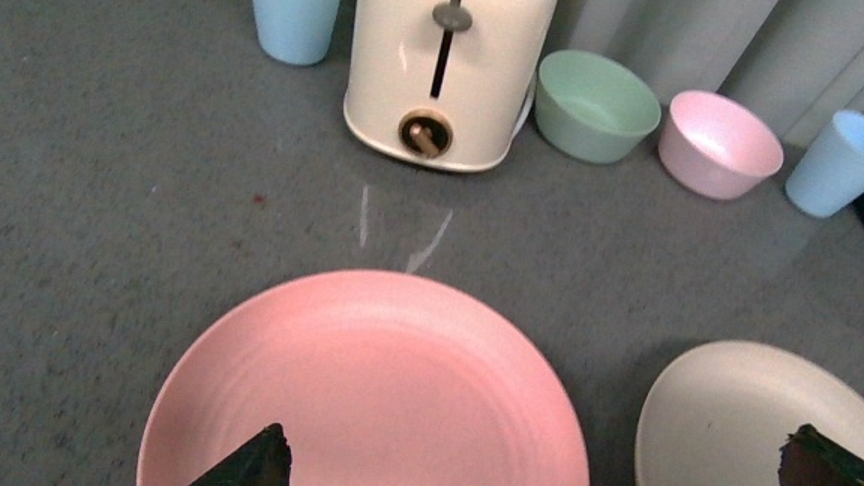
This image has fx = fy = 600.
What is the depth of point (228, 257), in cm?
37.9
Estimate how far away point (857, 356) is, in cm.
49.1
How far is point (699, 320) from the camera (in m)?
0.464
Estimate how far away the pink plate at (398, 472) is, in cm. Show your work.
True size: about 22.0 cm
Edges: (138, 472), (587, 472)
Apparent size = 587 - 138 = 449 px
Depth = focal length * true size / apparent size = 600 * 22.0 / 449 = 29.4 cm
